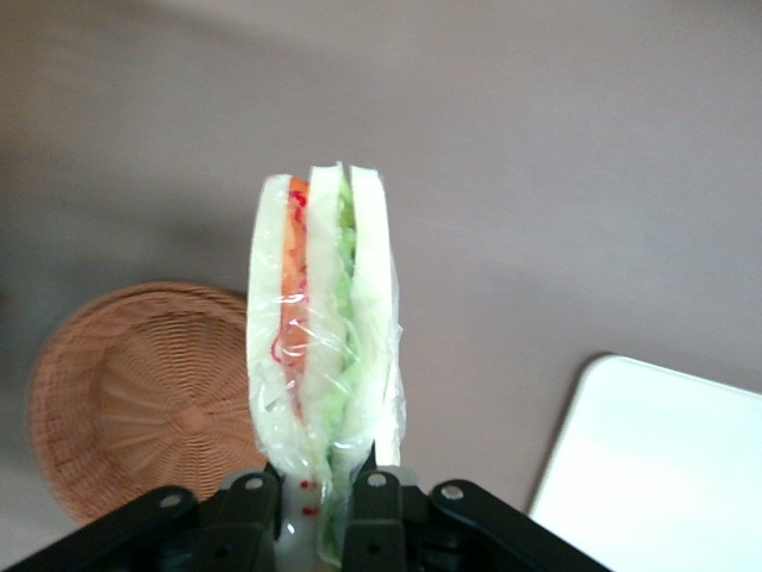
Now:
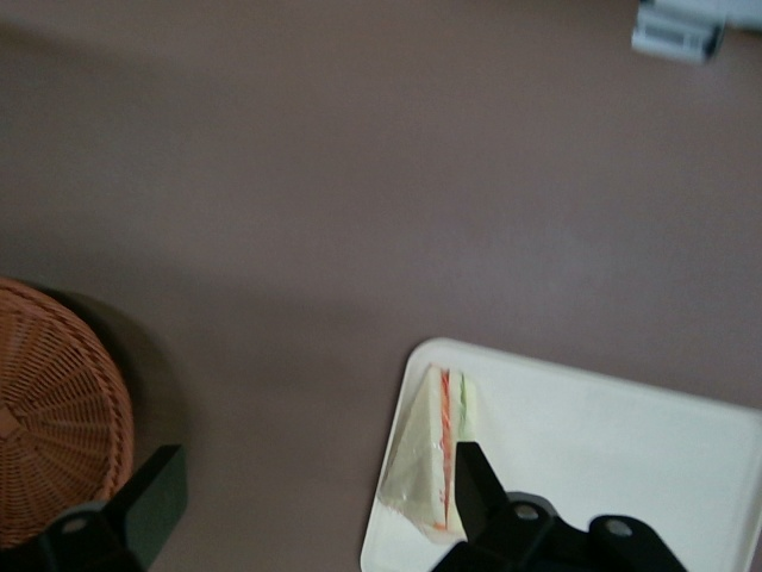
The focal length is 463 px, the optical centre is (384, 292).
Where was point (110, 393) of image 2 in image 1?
hidden
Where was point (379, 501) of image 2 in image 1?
[541, 499]
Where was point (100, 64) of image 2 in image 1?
[294, 62]
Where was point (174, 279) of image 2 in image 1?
hidden
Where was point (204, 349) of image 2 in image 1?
hidden
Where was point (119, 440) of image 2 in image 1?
hidden
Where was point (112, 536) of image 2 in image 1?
on the gripper
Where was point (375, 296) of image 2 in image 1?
[558, 313]
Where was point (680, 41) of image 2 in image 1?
out of view
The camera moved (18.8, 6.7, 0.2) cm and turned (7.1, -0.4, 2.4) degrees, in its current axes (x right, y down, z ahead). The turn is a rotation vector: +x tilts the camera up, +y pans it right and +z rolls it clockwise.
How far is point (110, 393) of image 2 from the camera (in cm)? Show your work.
In image 1: hidden, so can't triangulate
Depth ≈ 40.9 cm
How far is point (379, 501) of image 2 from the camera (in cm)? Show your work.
In image 1: (541, 499)
Lens distortion: small
Corrected for the turn = (541, 499) rotated by (-7.1, 0.4, -2.4) degrees = (566, 565)
Parallax in x = 566 − 379 = 187 px
Pixels from centre = 566 − 384 = 182 px
Depth = (focal length × move right − pixels from centre × move ahead) ÷ parallax = (463 × 18.8 − 182 × 0.2) ÷ 187 = (8704.4 − 36.4) ÷ 187 = 8668 ÷ 187 = 46.4 cm
